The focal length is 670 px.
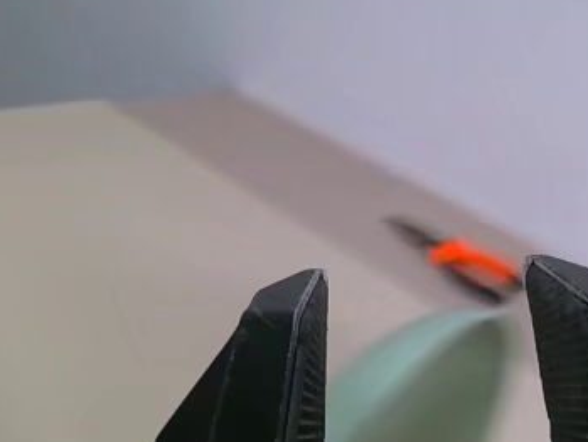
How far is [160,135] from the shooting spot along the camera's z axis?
82.6 cm

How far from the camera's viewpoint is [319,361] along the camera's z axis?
8.4cm

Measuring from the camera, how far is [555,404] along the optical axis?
0.270 feet

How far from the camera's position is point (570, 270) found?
0.284ft

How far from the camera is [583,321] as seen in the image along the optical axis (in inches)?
2.83

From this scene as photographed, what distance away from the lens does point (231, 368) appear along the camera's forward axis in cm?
7.0

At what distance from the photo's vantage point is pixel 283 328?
2.94 inches

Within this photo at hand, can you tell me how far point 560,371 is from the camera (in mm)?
80
